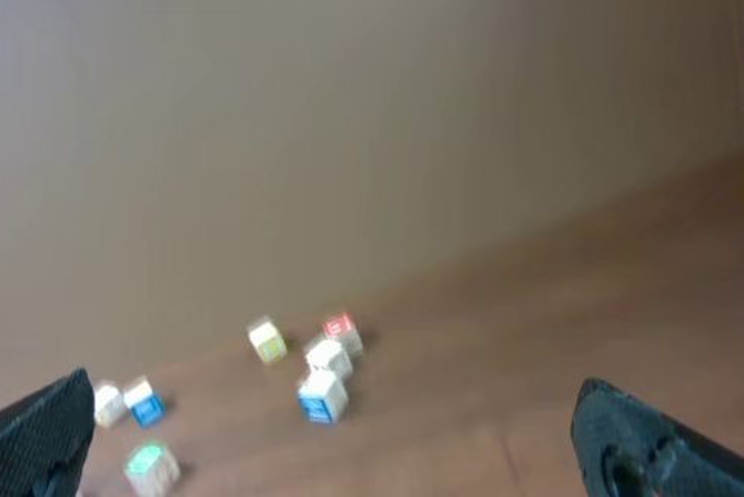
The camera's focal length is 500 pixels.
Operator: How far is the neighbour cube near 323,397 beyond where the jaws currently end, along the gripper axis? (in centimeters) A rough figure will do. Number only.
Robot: 26
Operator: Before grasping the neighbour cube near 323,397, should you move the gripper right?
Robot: No
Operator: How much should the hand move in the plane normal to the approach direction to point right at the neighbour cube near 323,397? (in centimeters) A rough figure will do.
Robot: 1 left and 25 down
